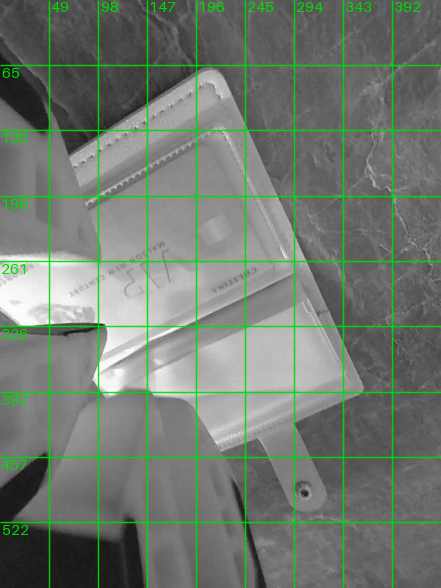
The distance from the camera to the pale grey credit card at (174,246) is 124 mm.
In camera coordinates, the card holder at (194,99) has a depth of 103 mm.
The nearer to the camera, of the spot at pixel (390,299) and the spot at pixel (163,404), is the spot at pixel (163,404).
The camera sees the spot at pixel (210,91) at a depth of 103 mm.
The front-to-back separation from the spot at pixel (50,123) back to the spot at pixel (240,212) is 56 mm.
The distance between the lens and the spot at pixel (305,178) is 122 mm.
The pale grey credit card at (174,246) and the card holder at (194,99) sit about 46 mm from each other.
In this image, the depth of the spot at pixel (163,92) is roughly 102 mm.
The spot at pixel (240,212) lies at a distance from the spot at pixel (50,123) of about 68 mm.
